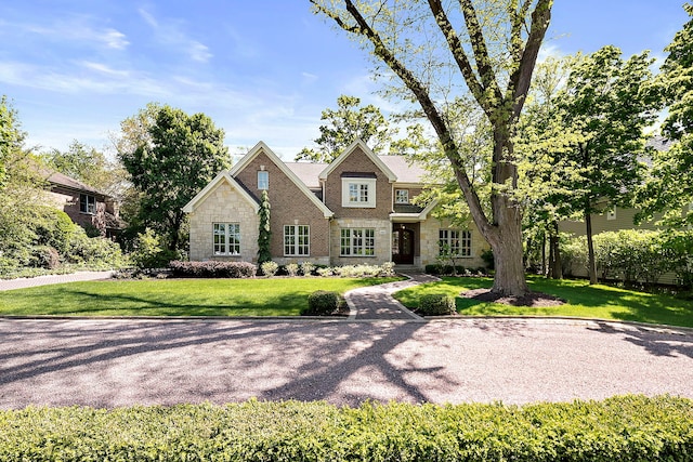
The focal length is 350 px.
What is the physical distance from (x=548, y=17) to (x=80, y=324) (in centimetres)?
1687

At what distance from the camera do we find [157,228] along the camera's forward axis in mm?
29875

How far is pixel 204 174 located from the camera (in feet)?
95.1

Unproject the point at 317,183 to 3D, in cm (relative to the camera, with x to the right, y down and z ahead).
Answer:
(-208, -345, 2564)

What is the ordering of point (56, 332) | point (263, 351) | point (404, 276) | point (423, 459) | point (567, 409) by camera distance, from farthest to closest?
point (404, 276) → point (56, 332) → point (263, 351) → point (567, 409) → point (423, 459)

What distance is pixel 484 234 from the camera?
13039mm

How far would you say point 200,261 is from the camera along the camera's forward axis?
2148 cm

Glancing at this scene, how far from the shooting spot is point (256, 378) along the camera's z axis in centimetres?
572

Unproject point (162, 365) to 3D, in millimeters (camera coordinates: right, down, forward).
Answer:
(-3270, 2392, 6301)

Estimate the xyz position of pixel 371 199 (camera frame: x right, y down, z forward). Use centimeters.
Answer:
(166, -205, 2311)

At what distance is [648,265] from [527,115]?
8.94 m

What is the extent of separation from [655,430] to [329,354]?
4892 mm

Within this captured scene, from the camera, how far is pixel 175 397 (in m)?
4.98

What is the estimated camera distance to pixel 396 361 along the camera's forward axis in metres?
6.52

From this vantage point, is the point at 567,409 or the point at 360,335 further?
the point at 360,335

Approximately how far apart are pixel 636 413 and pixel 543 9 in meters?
12.0

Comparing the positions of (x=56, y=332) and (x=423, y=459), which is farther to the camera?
(x=56, y=332)

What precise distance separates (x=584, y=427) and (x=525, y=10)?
12.5 m

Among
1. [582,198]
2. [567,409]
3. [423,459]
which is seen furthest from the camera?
[582,198]

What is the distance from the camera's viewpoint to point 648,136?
51.9ft

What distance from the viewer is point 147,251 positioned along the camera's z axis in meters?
20.3

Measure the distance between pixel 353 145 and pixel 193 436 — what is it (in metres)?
21.5

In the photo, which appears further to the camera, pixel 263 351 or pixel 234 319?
pixel 234 319
